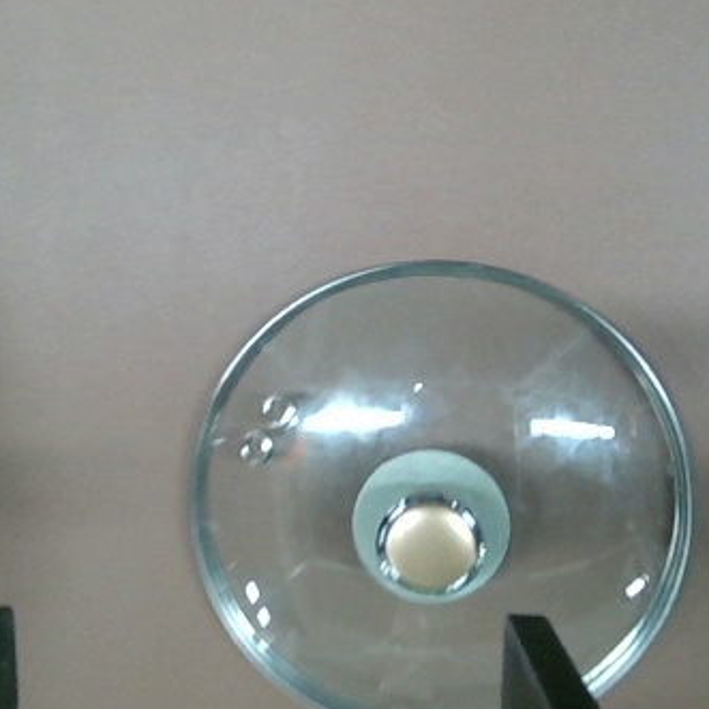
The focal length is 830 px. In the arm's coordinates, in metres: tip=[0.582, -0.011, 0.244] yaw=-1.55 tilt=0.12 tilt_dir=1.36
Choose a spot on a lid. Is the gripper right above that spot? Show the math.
Lid: at (435, 498)
Where the gripper would land: (354, 440)
Offset right in the image ≈ 0.039 m
Offset up in the image ≈ -0.016 m
Image right, in the arm's axes = (cos(yaw), sin(yaw)) = (cos(-1.55), sin(-1.55)) = (0.021, -1.000)
Image up, in the arm's axes = (-sin(yaw), cos(yaw)) = (1.000, 0.021)
Move = offset right × image right + offset up × image up = 0.039 × (0.021, -1.000) + (-0.016) × (1.000, 0.021) = (-0.015, -0.039) m
Target = tip + move = (0.582, -0.011) + (-0.015, -0.039) = (0.567, -0.050) m
Length of the move = √((-0.015)² + (-0.039)²) = 0.042 m
Lined up (within 0.02 m)? 0.042 ≥ 0.02, so no
